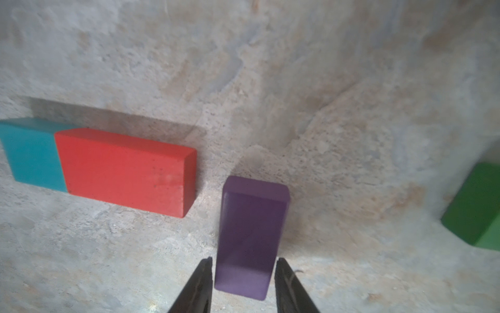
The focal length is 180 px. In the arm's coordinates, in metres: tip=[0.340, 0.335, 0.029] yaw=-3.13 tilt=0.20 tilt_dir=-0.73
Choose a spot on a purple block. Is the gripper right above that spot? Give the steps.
Purple block: at (242, 281)
Going straight down, the gripper lands at: (244, 264)
Offset right in the picture ≈ 0.000 m
Offset up in the picture ≈ -0.007 m
Picture right, in the arm's axes = (cos(yaw), sin(yaw)) = (cos(-3.13), sin(-3.13)) = (-1.000, -0.012)
Picture up, in the arm's axes = (-sin(yaw), cos(yaw)) = (0.012, -1.000)
Move = offset right · picture right + offset up · picture up = 0.000 · (-1.000, -0.012) + (-0.007) · (0.012, -1.000) = (0.000, 0.007) m
Goal = tip + move = (0.340, 0.335) + (0.000, 0.007) = (0.340, 0.342) m
Length of the move = √(0.000² + 0.007²) = 0.007 m
Lined up (within 0.02 m)? 0.007 < 0.02, so yes
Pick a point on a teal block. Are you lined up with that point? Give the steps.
Teal block: at (39, 145)
Going straight down, the gripper lands at: (244, 264)
Offset right in the picture ≈ -0.095 m
Offset up in the picture ≈ 0.059 m
Picture right, in the arm's axes = (cos(yaw), sin(yaw)) = (cos(-3.13), sin(-3.13)) = (-1.000, -0.012)
Picture up, in the arm's axes = (-sin(yaw), cos(yaw)) = (0.012, -1.000)
Move = offset right · picture right + offset up · picture up = -0.095 · (-1.000, -0.012) + 0.059 · (0.012, -1.000) = (0.096, -0.058) m
Goal = tip + move = (0.340, 0.335) + (0.096, -0.058) = (0.436, 0.277) m
Length of the move = √(0.096² + (-0.058)²) = 0.112 m
Lined up (within 0.02 m)? 0.112 ≥ 0.02, so no
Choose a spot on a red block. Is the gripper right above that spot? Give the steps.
Red block: at (127, 171)
Going straight down, the gripper lands at: (244, 264)
Offset right in the picture ≈ -0.052 m
Offset up in the picture ≈ 0.050 m
Picture right, in the arm's axes = (cos(yaw), sin(yaw)) = (cos(-3.13), sin(-3.13)) = (-1.000, -0.012)
Picture up, in the arm's axes = (-sin(yaw), cos(yaw)) = (0.012, -1.000)
Move = offset right · picture right + offset up · picture up = -0.052 · (-1.000, -0.012) + 0.050 · (0.012, -1.000) = (0.053, -0.049) m
Goal = tip + move = (0.340, 0.335) + (0.053, -0.049) = (0.393, 0.286) m
Length of the move = √(0.053² + (-0.049)²) = 0.072 m
Lined up (within 0.02 m)? 0.072 ≥ 0.02, so no
